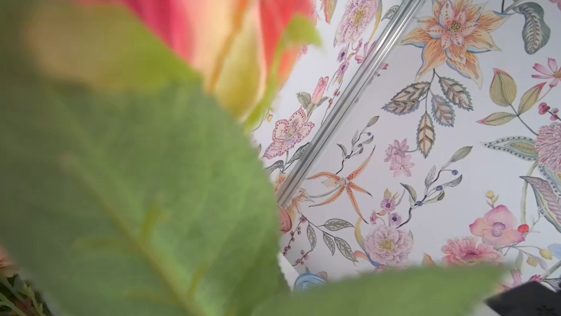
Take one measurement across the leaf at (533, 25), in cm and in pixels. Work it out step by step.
Actual size ≈ 10.0 cm
Opposite edges: (526, 2), (540, 48)
Size in pixels = √((540 - 526)² + (48 - 2)²) = 48 px
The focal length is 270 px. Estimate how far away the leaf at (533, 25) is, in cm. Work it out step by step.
Depth = focal length · actual size / size in pixels = 270 · 10.0 / 48 = 56.2 cm
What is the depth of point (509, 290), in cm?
10.2
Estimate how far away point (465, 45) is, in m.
0.639
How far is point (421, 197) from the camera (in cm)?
69.2
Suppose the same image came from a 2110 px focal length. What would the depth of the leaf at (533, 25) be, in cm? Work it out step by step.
Depth = focal length · actual size / size in pixels = 2110 · 10.0 / 48 = 439.6 cm
